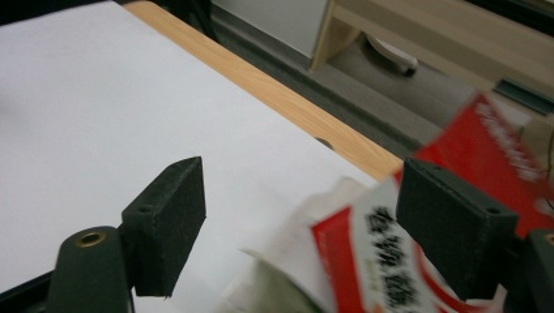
What depth does the camera see the spot at pixel (200, 93) at in centimetres? Just the number. -> 45.9
What's the z-distance of the spot at pixel (382, 99) from the camera in centimetres? Just the number. -> 153.4
What's the camera's distance to the spot at pixel (315, 153) in centimetres? Just the number. -> 41.7
how far away is the spot at pixel (209, 189) from the camera in this shot
Use centimetres. Just the number. -> 35.3
Distance of the spot at pixel (204, 74) from the lens in centimetres? Just the number. -> 48.8
Which of these two is further from the camera: the spot at pixel (92, 150), the spot at pixel (174, 80)? -> spot at pixel (174, 80)
